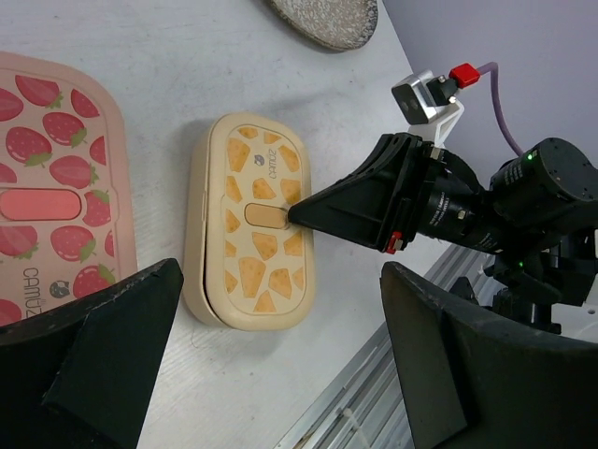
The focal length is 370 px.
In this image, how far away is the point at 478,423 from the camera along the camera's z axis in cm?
7.3

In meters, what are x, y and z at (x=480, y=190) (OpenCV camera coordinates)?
(0.166, -0.033, 0.321)

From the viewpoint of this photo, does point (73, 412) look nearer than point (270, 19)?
Yes

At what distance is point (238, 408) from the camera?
1.049 feet

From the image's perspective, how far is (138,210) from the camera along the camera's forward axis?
299 mm

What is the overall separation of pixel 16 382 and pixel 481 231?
34.0 centimetres

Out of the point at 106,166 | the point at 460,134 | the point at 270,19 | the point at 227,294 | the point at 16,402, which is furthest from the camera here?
the point at 460,134

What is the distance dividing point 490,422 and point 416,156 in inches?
10.19

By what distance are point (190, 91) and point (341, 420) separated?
14.72 inches

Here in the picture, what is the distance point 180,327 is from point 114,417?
212 millimetres

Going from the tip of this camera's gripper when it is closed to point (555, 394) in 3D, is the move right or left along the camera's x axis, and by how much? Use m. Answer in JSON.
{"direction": "right", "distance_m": 0.044}

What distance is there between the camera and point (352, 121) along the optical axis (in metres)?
0.51

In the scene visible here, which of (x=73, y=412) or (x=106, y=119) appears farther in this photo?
(x=106, y=119)

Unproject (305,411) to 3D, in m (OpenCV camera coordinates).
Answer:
(0.013, 0.182, 0.363)

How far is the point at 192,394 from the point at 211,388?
0.02 m

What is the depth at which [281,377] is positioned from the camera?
353 mm

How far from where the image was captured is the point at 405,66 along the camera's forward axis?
24.79 inches

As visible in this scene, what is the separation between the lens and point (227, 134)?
309 mm

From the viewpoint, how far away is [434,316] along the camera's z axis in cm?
9.2

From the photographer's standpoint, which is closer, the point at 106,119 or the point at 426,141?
the point at 106,119

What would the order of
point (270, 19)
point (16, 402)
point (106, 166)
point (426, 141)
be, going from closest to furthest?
point (16, 402)
point (106, 166)
point (426, 141)
point (270, 19)

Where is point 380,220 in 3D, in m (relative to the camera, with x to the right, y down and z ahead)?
(0.076, -0.007, 0.316)

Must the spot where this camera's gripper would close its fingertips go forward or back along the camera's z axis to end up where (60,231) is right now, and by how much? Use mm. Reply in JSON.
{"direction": "forward", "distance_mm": 69}

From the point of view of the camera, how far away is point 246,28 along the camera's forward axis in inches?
16.29

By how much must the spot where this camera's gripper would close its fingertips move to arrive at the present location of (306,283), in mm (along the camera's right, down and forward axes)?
(18, 32, 173)

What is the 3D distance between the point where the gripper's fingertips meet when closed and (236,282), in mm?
144

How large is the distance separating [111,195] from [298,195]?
16.0cm
